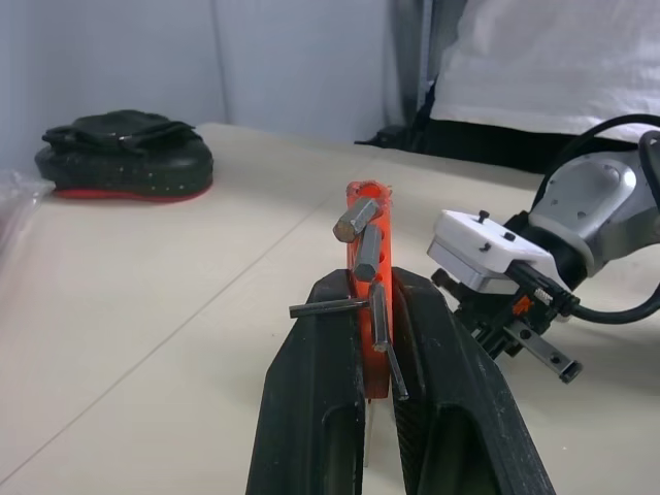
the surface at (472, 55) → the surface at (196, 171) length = 17.2 inches
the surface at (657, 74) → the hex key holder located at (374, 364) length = 23.7 inches
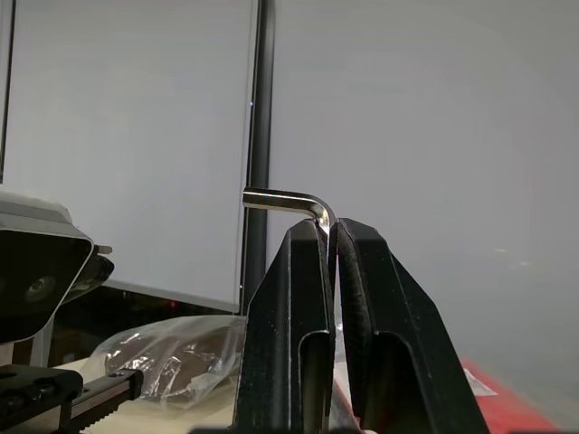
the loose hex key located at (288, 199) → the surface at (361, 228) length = 1.0 inches
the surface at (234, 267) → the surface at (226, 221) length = 4.5 inches
